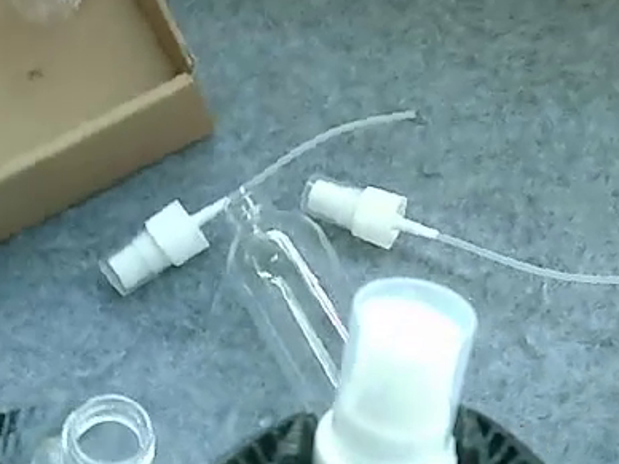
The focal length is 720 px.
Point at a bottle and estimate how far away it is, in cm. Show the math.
Position in the image: (283, 271)
Edge pixels: (252, 317), (340, 265)
Span in the image = √((340 - 252)² + (317 - 265)²) = 102 px
True span ≈ 4.3 cm
Distance = focal length · true span / span in the image = 720 · 4.3 / 102 = 30.4 cm
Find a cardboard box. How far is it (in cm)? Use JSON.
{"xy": [39, 115], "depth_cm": 32.6}
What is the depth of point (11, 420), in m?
0.20
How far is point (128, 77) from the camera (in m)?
0.33
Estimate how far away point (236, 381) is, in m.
0.29
